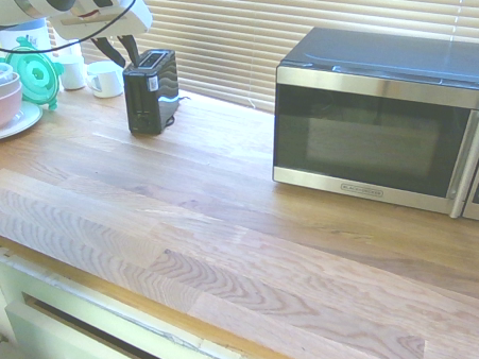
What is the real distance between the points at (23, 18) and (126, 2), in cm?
17.0
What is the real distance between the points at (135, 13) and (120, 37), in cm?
9.4
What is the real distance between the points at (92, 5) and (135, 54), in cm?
14.8
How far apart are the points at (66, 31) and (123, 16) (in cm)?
14.1
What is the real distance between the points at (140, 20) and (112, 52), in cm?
14.2
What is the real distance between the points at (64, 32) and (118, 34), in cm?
11.0
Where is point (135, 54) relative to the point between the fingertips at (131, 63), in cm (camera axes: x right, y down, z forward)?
2.1, -0.8, -4.1
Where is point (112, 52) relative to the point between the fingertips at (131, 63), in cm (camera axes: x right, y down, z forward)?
-2.9, -1.4, -3.4
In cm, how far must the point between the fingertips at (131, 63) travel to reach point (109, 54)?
4.8
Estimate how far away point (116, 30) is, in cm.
79.9
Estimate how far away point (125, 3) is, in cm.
73.6
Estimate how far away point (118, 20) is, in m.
0.78
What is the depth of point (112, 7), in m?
0.74
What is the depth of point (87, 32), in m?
0.82
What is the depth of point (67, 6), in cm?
64.3
